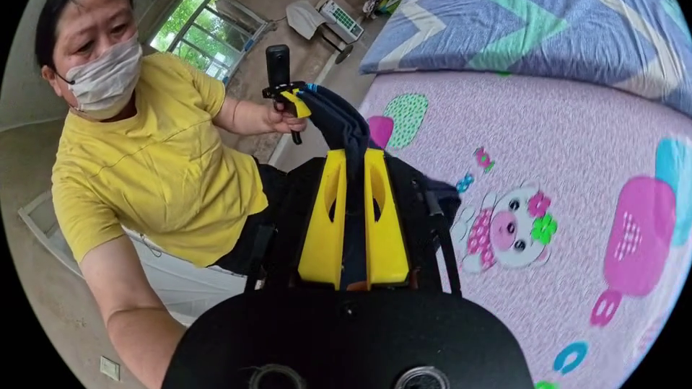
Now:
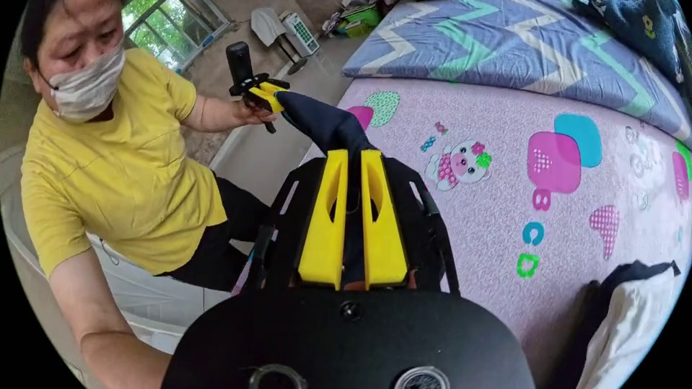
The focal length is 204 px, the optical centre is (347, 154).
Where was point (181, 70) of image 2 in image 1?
[228, 77]
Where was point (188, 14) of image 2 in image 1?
[225, 23]
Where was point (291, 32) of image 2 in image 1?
[331, 21]
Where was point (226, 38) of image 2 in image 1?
[267, 39]
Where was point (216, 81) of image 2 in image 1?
[261, 83]
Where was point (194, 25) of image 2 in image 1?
[234, 33]
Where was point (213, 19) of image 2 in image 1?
[252, 23]
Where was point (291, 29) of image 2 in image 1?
[330, 18]
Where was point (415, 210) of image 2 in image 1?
on the gripper
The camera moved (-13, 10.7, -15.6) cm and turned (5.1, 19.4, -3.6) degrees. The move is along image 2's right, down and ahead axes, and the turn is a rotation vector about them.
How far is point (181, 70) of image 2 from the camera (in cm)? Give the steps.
In image 1: (228, 77)
Lens distortion: too large to triangulate
Depth by eye ≈ 184.2 cm
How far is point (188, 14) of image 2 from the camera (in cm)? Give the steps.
In image 1: (225, 23)
Lens distortion: too large to triangulate
Depth by eye ≈ 170.7 cm
